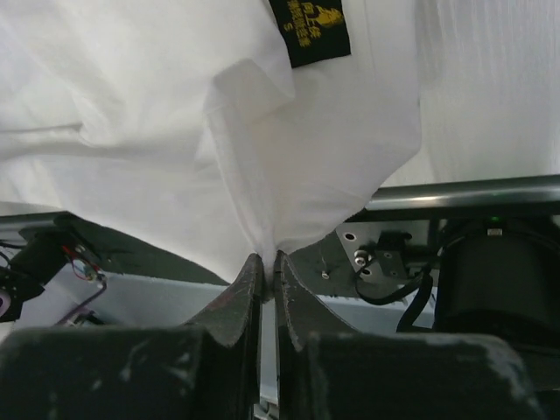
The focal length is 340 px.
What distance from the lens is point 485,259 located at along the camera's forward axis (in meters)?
0.179

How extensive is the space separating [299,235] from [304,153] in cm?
5.0

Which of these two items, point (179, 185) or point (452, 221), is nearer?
point (452, 221)

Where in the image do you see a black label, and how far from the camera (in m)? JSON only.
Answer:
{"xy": [309, 31], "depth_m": 0.162}

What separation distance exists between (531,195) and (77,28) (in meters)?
0.292

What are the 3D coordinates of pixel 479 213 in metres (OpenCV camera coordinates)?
(0.116, 0.000, 0.198)

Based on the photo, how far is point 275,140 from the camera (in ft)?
0.653

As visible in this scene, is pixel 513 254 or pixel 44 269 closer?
pixel 513 254

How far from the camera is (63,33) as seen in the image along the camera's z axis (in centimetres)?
23.0

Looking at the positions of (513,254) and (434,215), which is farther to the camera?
(434,215)

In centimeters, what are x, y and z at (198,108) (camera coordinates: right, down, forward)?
(-5.3, -6.8, 22.3)

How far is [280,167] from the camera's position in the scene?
0.641 feet

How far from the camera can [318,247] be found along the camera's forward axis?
0.278 m

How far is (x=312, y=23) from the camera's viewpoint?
0.159 meters

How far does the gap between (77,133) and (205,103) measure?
16.7 cm

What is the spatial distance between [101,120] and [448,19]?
24.9 cm

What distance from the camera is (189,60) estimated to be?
0.662 ft

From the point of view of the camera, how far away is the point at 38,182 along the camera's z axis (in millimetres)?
378
